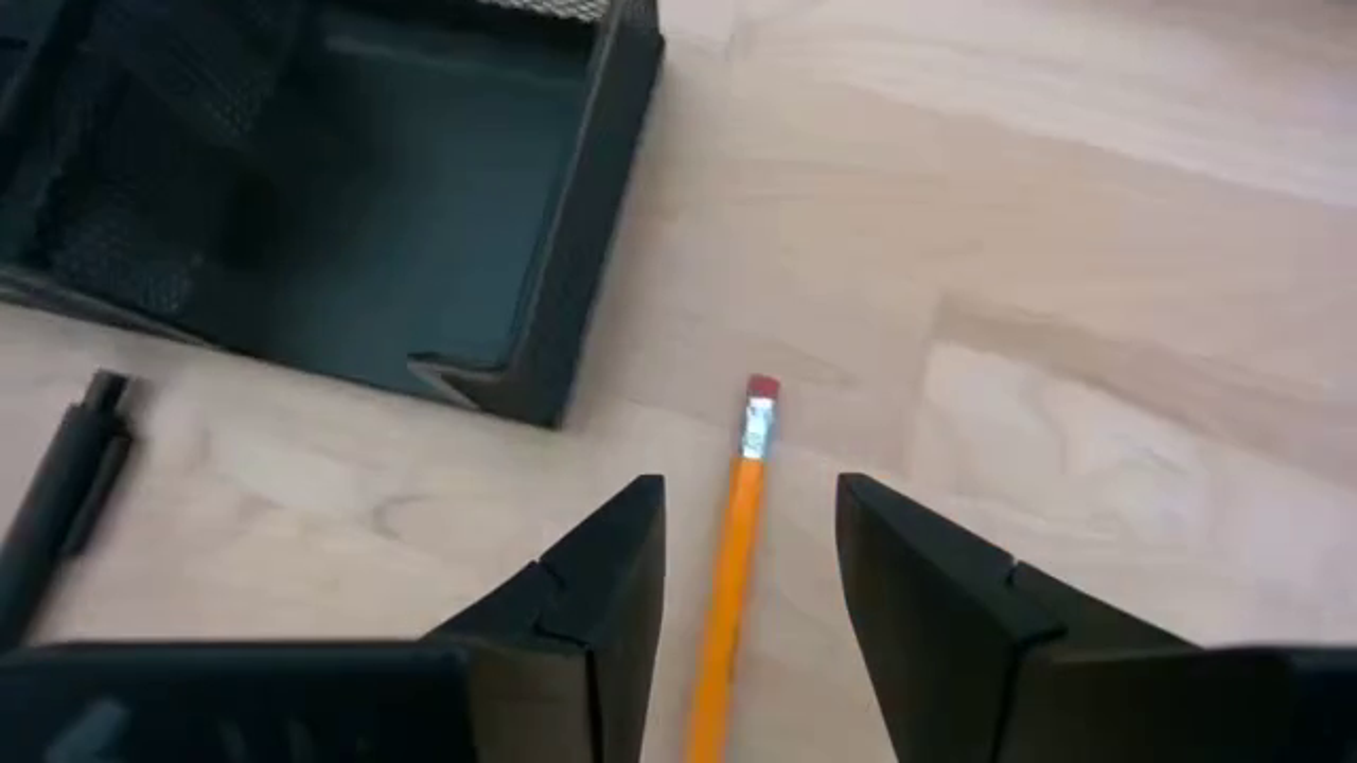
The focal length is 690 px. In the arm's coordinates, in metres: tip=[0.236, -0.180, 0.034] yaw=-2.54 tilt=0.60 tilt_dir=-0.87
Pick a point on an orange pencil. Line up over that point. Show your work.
Orange pencil: at (730, 562)
Spot straight below the gripper: (742, 515)
Error right in the image ≈ -0.002 m
Error up in the image ≈ -0.011 m
Image right, in the arm's axes = (cos(yaw), sin(yaw)) = (cos(-2.54), sin(-2.54)) = (-0.824, -0.566)
Image up, in the arm's axes = (-sin(yaw), cos(yaw)) = (0.566, -0.824)
Move = error right · image right + error up · image up = -0.002 · (-0.824, -0.566) + (-0.011) · (0.566, -0.824) = (-0.005, 0.010) m
Target = tip + move = (0.236, -0.180) + (-0.005, 0.010) = (0.231, -0.170) m
Length of the move = √((-0.005)² + 0.010²) = 0.011 m
Lined up before moving (within 0.02 m)? 0.011 < 0.02, so yes
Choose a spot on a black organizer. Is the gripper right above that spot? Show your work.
Black organizer: at (319, 191)
Spot straight below the gripper: (742, 515)
Error right in the image ≈ -0.107 m
Error up in the image ≈ 0.082 m
Image right, in the arm's axes = (cos(yaw), sin(yaw)) = (cos(-2.54), sin(-2.54)) = (-0.824, -0.566)
Image up, in the arm's axes = (-sin(yaw), cos(yaw)) = (0.566, -0.824)
Move = error right · image right + error up · image up = -0.107 · (-0.824, -0.566) + 0.082 · (0.566, -0.824) = (0.135, -0.007) m
Target = tip + move = (0.236, -0.180) + (0.135, -0.007) = (0.371, -0.187) m
Length of the move = √(0.135² + (-0.007)²) = 0.135 m
Lined up (within 0.02 m)? 0.135 ≥ 0.02, so no
